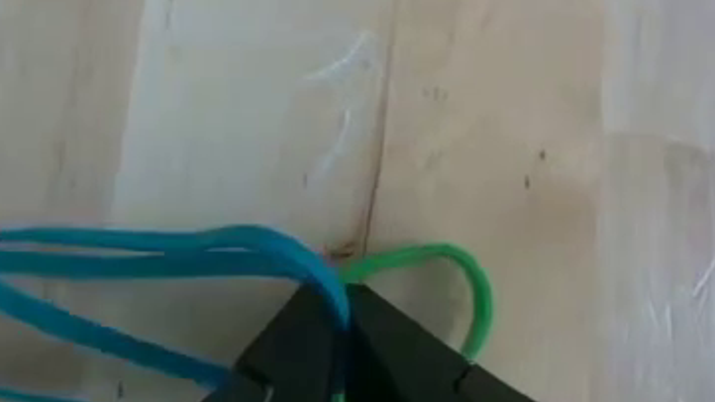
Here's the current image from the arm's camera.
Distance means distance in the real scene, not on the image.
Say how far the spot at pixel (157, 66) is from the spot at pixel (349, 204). 1.6 in or so.
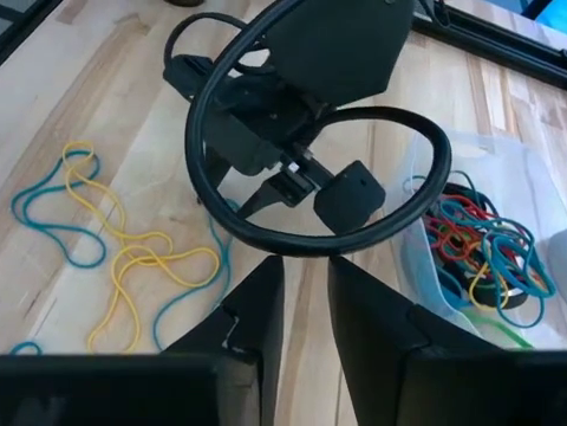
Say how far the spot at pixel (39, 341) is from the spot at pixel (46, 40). 11.7 in or so.
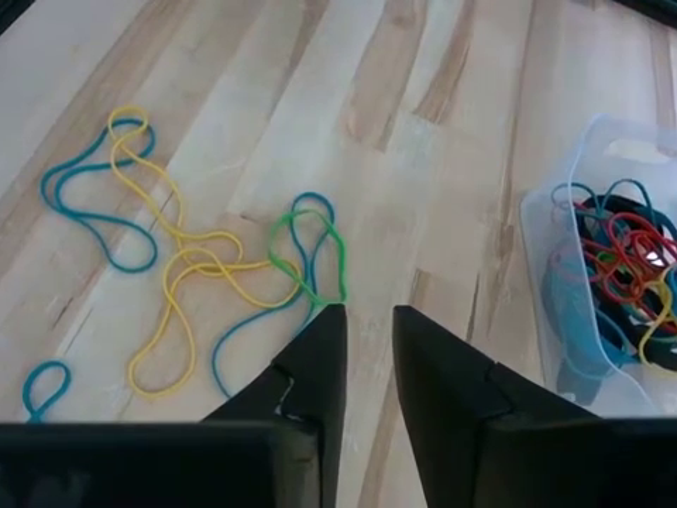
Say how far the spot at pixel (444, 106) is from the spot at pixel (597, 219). 5.8 in or so.
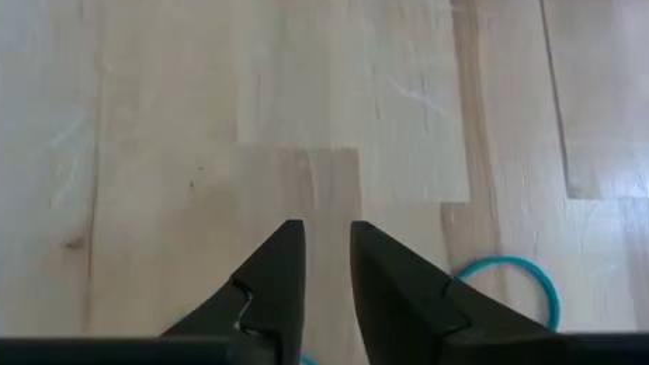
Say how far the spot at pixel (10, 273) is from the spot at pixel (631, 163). 9.2 in or so.
